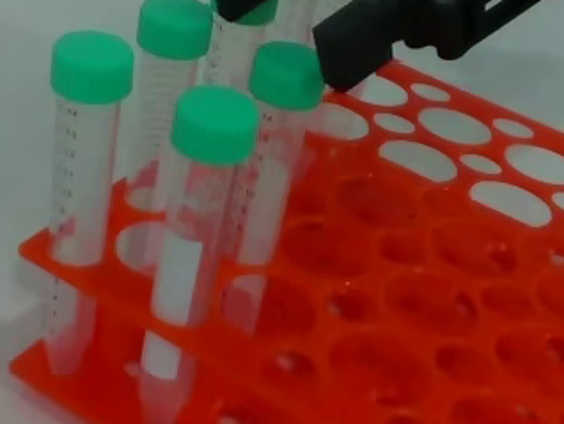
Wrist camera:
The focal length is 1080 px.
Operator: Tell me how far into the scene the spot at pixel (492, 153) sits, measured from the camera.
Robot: The spot at pixel (492, 153) appears at a camera distance of 39.9 cm.
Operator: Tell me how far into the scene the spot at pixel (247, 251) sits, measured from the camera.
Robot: The spot at pixel (247, 251) appears at a camera distance of 31.3 cm.
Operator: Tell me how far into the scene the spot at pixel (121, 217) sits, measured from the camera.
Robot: The spot at pixel (121, 217) appears at a camera distance of 31.6 cm.
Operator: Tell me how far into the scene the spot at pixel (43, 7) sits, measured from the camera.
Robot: The spot at pixel (43, 7) appears at a camera distance of 53.1 cm.
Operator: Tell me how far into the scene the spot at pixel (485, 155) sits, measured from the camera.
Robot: The spot at pixel (485, 155) appears at a camera distance of 39.7 cm.
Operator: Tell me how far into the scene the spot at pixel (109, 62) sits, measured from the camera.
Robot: The spot at pixel (109, 62) appears at a camera distance of 25.9 cm.
